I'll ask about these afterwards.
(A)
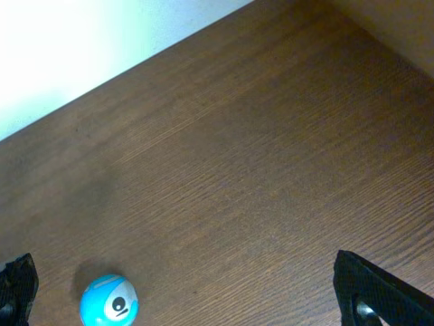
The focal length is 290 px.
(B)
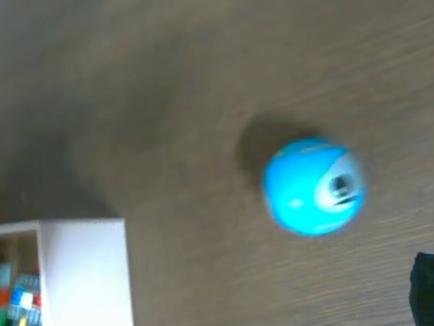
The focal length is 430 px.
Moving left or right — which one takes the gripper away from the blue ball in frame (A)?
Right
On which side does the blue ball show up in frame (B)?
Right
